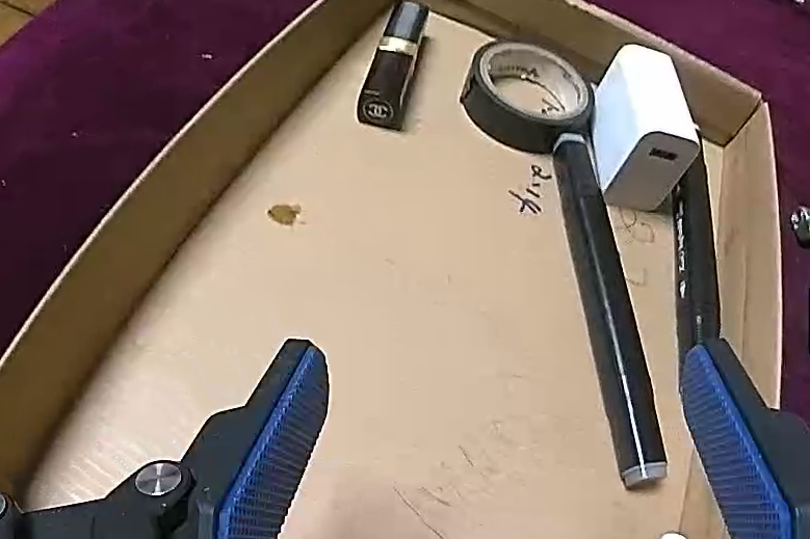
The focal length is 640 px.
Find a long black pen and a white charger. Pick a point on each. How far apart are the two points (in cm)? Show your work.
Long black pen: pixel (610, 305), depth ~ 21.8 cm
White charger: pixel (645, 128), depth ~ 23.9 cm
Gap in the image plane ~ 6.6 cm
Depth gap = 23.9 - 21.8 = 2.1 cm
Distance = sqrt(gap in the image plane**2 + depth gap**2) = sqrt(6.6**2 + 2.1**2) = 6.9 cm
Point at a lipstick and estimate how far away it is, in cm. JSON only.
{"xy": [394, 66], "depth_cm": 25.8}
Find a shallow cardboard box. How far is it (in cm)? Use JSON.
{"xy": [752, 193], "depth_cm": 26.9}
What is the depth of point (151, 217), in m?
0.173
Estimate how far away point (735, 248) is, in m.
0.259
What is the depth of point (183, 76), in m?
0.238
